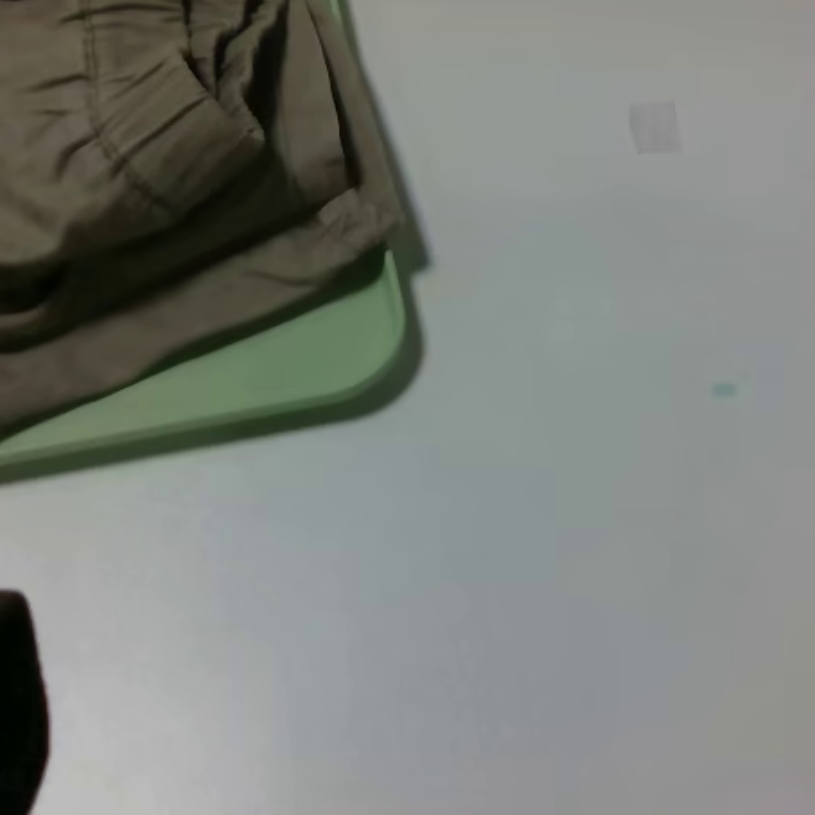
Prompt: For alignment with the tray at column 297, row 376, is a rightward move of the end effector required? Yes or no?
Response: No

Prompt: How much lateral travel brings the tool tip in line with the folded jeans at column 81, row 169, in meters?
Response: Around 0.136 meters left.

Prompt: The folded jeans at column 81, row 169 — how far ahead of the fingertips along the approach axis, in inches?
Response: 11.8 inches forward.

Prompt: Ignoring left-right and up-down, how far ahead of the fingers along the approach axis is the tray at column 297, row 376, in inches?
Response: 10.9 inches from the fingertips.

